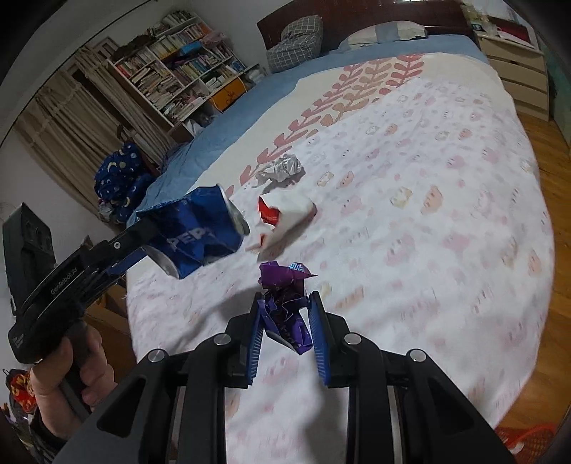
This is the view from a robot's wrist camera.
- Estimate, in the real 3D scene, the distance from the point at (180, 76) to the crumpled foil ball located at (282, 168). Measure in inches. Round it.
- About 89 inches, straight-line.
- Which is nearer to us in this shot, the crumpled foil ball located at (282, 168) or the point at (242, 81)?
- The nearer one is the crumpled foil ball located at (282, 168).
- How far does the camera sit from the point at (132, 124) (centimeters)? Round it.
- Somewhere near 156 centimeters.
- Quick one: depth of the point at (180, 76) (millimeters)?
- The point at (180, 76) sits about 1547 millimeters away.
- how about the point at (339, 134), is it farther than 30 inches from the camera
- Nope.
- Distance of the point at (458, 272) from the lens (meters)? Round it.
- I'd say 0.14 meters.
